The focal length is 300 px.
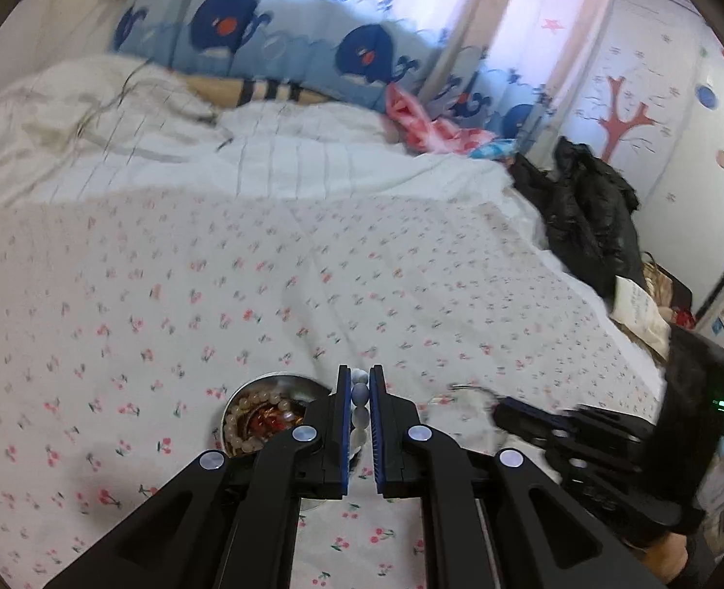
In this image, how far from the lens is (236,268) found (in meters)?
0.321

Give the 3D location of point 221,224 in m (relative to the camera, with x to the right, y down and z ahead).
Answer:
(-0.188, -0.095, 0.363)

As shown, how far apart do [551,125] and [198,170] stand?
160.8cm

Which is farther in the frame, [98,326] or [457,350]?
[457,350]

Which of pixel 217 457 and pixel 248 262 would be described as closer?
pixel 217 457

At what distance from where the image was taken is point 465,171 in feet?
2.478

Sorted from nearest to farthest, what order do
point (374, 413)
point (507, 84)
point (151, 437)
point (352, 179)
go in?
1. point (374, 413)
2. point (151, 437)
3. point (352, 179)
4. point (507, 84)

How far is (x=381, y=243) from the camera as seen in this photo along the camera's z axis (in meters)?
0.441

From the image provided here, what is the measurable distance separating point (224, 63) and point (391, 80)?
56.2cm

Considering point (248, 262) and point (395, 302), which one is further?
point (395, 302)

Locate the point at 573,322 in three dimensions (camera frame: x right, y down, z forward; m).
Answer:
(0.427, 0.054, 0.493)

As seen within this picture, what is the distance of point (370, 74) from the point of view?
813 millimetres

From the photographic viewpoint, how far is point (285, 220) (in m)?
0.410

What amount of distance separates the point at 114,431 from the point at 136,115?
0.645 meters

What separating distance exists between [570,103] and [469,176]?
118.8 centimetres

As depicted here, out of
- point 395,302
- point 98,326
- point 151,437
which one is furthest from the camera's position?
point 395,302

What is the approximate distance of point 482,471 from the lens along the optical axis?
67mm

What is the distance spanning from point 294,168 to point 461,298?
14.61 inches

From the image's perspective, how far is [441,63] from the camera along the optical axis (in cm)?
75.9

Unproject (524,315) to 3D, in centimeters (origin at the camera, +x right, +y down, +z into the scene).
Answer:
(26.7, 3.3, 43.8)

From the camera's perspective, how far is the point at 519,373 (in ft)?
1.099

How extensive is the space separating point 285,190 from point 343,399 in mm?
472

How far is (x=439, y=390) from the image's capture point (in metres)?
0.281
